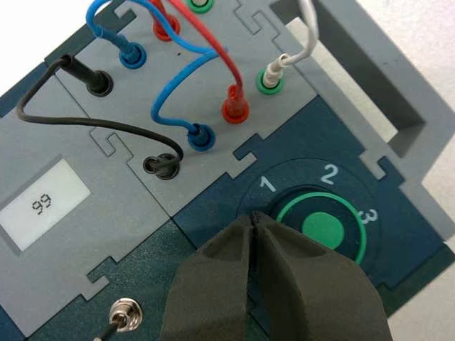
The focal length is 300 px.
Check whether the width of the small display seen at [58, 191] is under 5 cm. Yes.
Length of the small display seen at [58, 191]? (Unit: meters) 0.045 m.
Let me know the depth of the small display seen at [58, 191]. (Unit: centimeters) 14.8 cm.
